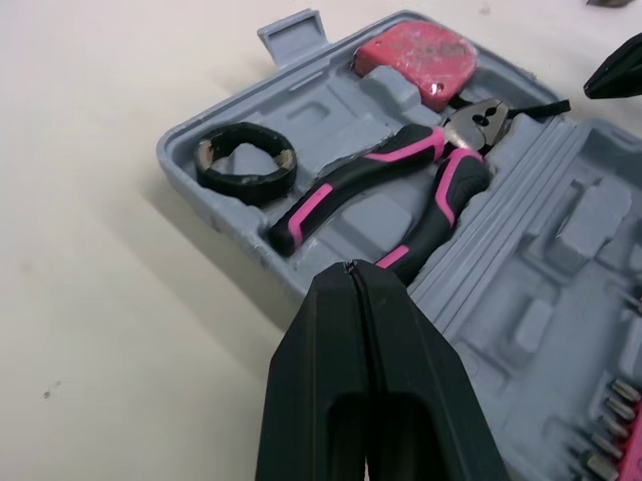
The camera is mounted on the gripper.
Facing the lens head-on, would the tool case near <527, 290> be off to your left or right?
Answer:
left
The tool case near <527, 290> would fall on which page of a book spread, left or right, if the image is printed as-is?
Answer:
right
